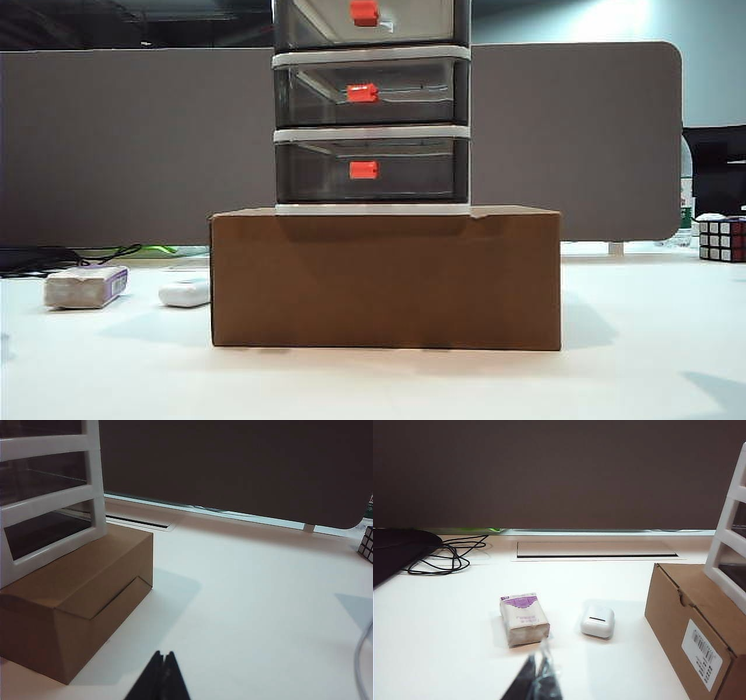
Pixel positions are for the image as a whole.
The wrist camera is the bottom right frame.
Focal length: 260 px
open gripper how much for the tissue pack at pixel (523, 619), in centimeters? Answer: 5.4 centimeters.
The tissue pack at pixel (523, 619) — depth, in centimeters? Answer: 32.6 centimeters.
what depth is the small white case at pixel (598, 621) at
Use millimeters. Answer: 344 millimeters.
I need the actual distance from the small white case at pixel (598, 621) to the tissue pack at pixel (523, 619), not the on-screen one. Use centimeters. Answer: 9.7 centimeters.
